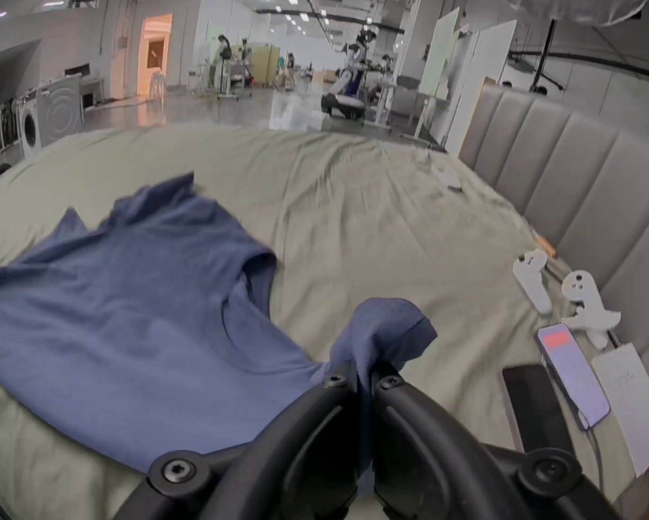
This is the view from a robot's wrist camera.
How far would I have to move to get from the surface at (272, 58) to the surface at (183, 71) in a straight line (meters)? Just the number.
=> 2.380
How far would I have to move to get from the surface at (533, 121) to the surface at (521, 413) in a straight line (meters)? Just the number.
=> 0.739
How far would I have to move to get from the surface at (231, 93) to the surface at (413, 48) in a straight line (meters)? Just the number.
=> 3.947
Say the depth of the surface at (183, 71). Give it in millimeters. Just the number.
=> 4903
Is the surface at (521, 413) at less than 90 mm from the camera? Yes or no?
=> No
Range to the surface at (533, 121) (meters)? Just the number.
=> 0.496
